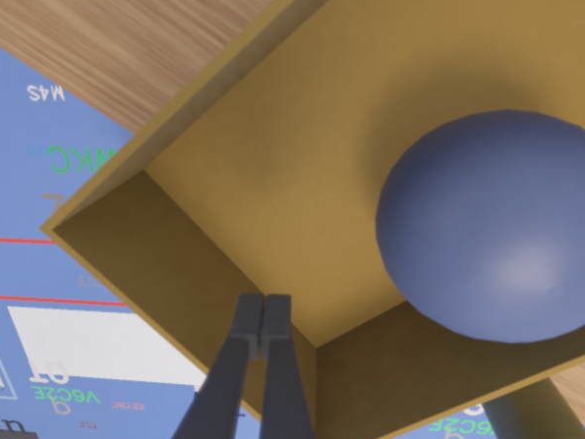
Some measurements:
Question: Tell me how far into the scene the spot at pixel (583,387) sits, measured from the camera. Reply in plain English.
Answer: 19.4 centimetres.

Question: What's the depth of the ball @ (497,226) in this frame? Reply in plain English.
Answer: 8.5 centimetres or so.

Question: How far away does the spot at pixel (55,88) sit from the point where this was shot? Reply in plain English.
Answer: 14.6 centimetres from the camera.

Question: distance camera the cylinder @ (537,420)
Reply in plain English.
Answer: Close to 15.2 centimetres.

Question: I'd like to know the distance between the cylinder @ (537,420) and the ball @ (497,226). Reply in plain English.
Answer: 11.9 centimetres

Question: Compare the depth of the spot at pixel (76,114) and the spot at pixel (50,389); which is closer to the camera? Reply in plain English.
Answer: The spot at pixel (76,114) is the nearer one.

Question: What is the distance between the camera and the spot at pixel (329,366)? Reply in plain English.
Answer: Its depth is about 17.4 centimetres.

